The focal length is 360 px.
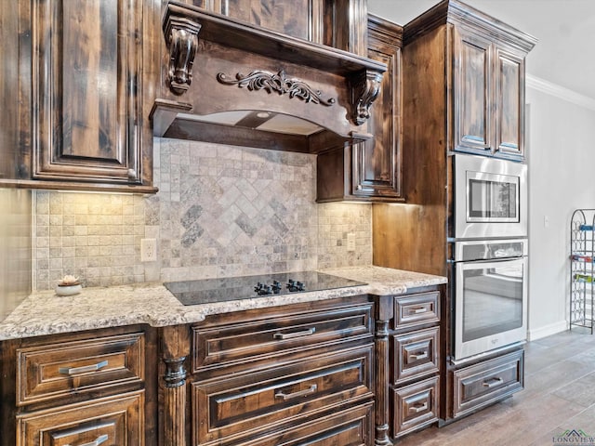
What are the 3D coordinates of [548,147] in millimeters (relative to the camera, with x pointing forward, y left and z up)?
(4152, -2872, 865)

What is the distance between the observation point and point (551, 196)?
4.19 metres

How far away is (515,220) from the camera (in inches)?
101

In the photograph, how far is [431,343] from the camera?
2219 mm

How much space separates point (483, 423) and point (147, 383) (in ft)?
6.95

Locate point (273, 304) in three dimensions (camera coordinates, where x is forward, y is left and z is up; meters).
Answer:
(1.66, 0.11, -0.37)

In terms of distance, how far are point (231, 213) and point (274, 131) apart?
61cm

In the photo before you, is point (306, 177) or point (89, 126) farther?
point (306, 177)

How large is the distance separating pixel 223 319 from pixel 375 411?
3.51 ft

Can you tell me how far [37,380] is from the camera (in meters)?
1.26

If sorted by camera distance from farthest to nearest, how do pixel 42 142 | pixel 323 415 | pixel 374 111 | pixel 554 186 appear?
pixel 554 186, pixel 374 111, pixel 323 415, pixel 42 142

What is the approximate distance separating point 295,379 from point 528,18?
312cm

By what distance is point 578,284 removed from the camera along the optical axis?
4.58 m

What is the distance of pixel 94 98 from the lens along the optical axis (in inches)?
62.2

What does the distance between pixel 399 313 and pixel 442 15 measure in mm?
1841

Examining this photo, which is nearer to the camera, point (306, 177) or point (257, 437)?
point (257, 437)

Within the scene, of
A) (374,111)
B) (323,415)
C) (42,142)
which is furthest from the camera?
(374,111)

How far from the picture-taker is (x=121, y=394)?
4.57ft

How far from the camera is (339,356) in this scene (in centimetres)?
188

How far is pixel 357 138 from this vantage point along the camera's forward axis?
2.12 m

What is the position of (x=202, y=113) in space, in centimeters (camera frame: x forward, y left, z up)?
(171, 45, 51)

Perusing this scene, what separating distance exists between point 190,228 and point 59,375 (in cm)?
101
